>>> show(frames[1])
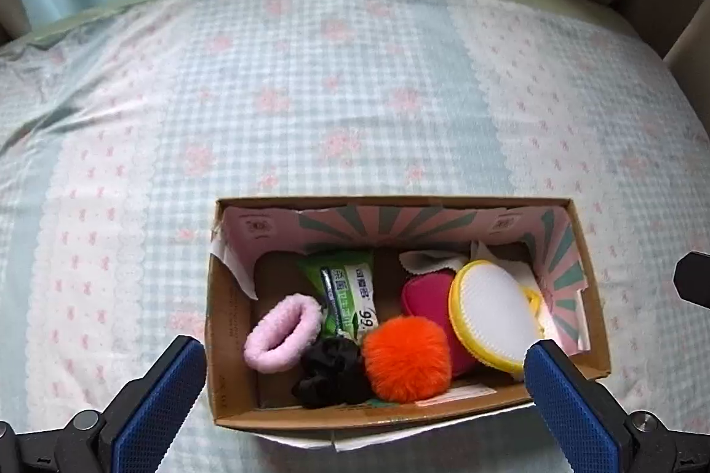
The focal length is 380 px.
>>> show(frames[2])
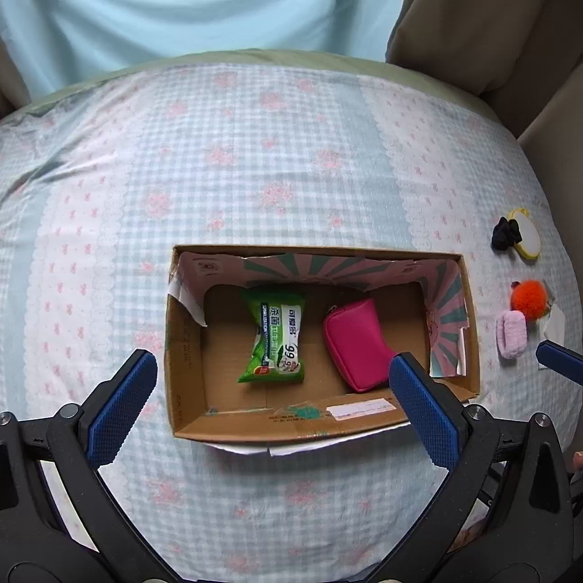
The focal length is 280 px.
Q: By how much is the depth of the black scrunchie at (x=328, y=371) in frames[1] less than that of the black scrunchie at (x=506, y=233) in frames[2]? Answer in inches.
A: 3.1 in
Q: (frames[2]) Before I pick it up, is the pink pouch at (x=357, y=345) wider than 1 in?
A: Yep
